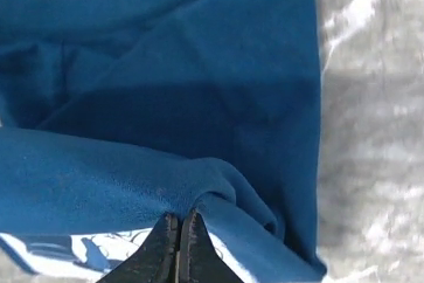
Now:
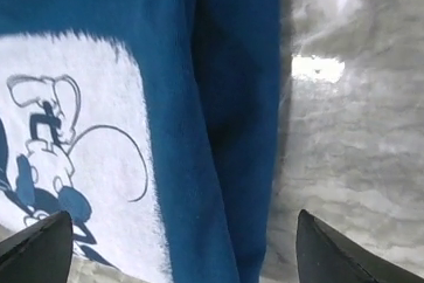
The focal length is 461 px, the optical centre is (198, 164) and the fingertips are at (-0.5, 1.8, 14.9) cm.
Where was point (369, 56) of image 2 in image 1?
[382, 46]
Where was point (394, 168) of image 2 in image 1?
[406, 125]
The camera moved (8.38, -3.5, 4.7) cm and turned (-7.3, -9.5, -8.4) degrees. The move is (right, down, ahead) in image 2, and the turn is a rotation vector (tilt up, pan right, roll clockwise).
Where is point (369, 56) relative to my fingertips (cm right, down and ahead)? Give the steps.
Match in image 1: (382, 46)
Lens distortion: small
With the camera's turn undone = (382, 46) rotated by (7.3, 9.5, 8.4) degrees = (510, 5)
Parallax in x = 510 - 369 = 141 px
Pixels from centre = 510 - 198 = 312 px
Depth = (focal length * move right - pixels from centre * move ahead) / parallax = (461 * 8.38 - 312 * 4.7) / 141 = (3863.18 - 1466.4) / 141 = 2396.78 / 141 = 17.0 cm
Right of the camera = (x - centre x) * depth / focal length = (369 - 198) * 17.0 / 461 = 6.3 cm
Down from the camera = (y - centre y) * depth / focal length = (56 - 164) * 17.0 / 461 = -4.0 cm
Offset = (right, down, depth) - fingertips = (6.3, -4.0, 17.0) - (-0.5, 1.8, 14.9) = (6.8, -5.8, 2.1) cm
Would the fingertips close on that exact spot? no
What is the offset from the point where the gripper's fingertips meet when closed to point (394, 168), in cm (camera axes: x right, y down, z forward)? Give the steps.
Match in image 1: (406, 125)
Lens distortion: small
With the camera's turn undone = (406, 125) rotated by (7.3, 9.5, 8.4) degrees = (519, 99)
Parallax in x = 519 - 394 = 125 px
Pixels from centre = 519 - 198 = 321 px
Depth = (focal length * move right - pixels from centre * move ahead) / parallax = (461 * 8.38 - 321 * 4.7) / 125 = (3863.18 - 1508.7) / 125 = 2354.48 / 125 = 18.8 cm
Right of the camera = (x - centre x) * depth / focal length = (394 - 198) * 18.8 / 461 = 8.0 cm
Down from the camera = (y - centre y) * depth / focal length = (168 - 164) * 18.8 / 461 = 0.2 cm
Offset = (right, down, depth) - fingertips = (8.0, 0.2, 18.8) - (-0.5, 1.8, 14.9) = (8.5, -1.6, 3.9) cm
Would the fingertips close on that exact spot? no
